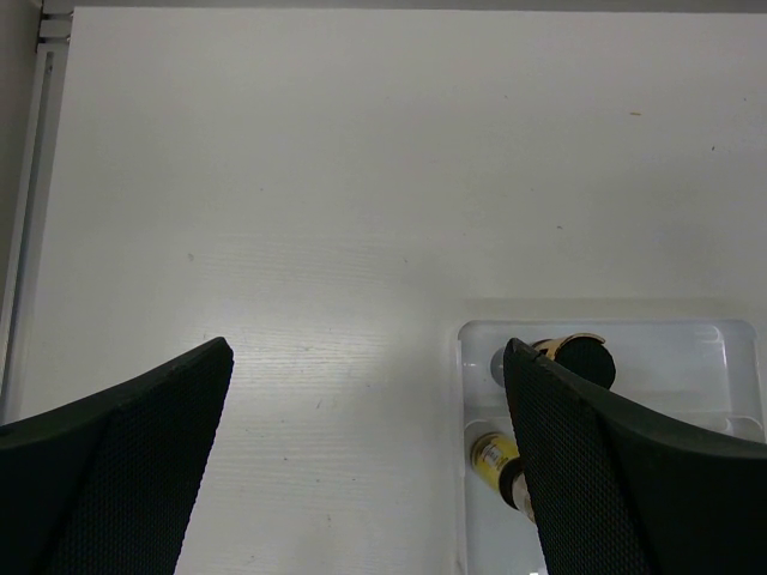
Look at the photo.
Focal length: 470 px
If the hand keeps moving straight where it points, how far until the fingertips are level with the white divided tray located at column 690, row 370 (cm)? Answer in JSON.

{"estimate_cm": 14.6}

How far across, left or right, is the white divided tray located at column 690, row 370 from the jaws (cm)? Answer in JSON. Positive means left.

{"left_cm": -30.0}

